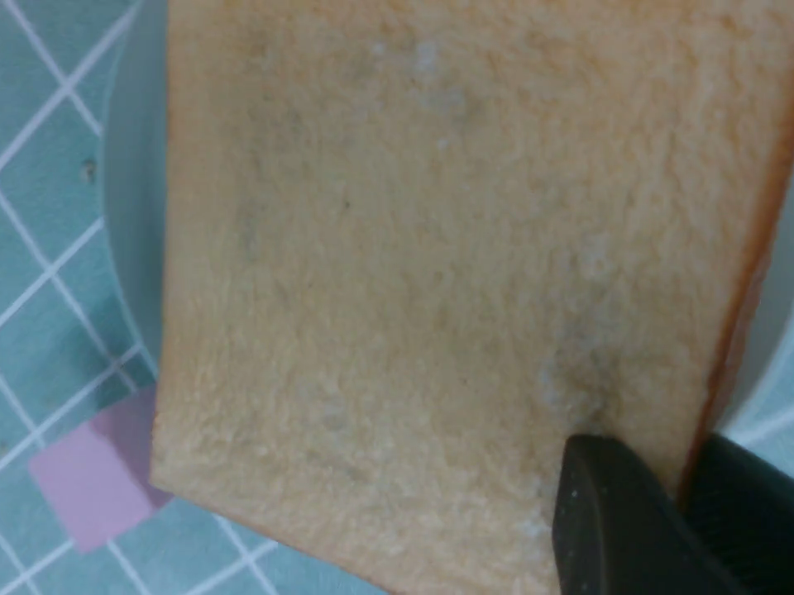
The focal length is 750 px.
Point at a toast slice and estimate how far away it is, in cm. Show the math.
Position in the image: (433, 273)
Endpoints: (163, 297), (747, 297)
Span in the image = 747 - 163 = 584 px
Actual span ≈ 10.3 cm
Distance from the camera = focal length × actual span / span in the image = 750 × 10.3 / 584 = 13.2 cm
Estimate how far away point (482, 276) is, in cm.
12.4
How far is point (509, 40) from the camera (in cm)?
11.5
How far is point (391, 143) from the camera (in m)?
0.125
